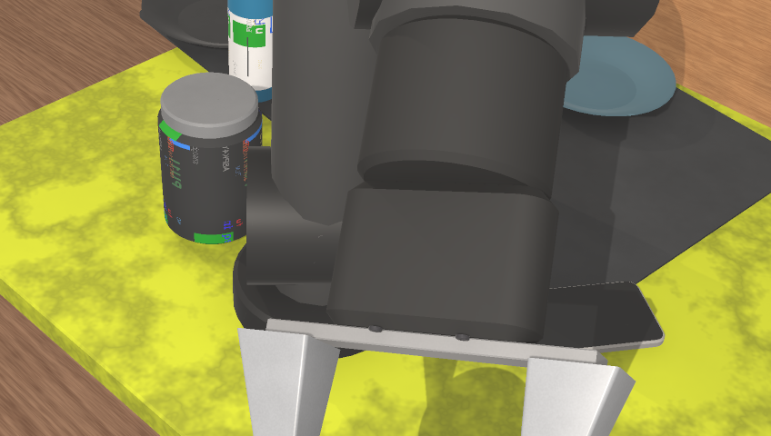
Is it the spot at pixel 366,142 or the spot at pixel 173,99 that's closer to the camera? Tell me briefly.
The spot at pixel 366,142, by the look of it.
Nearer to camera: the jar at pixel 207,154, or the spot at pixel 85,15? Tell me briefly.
The jar at pixel 207,154 is closest.
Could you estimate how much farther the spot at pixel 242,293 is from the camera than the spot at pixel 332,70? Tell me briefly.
By about 166 millimetres.
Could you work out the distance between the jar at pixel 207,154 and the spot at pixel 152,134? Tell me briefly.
approx 208 millimetres
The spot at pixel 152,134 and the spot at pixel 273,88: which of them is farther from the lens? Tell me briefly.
I think the spot at pixel 152,134.
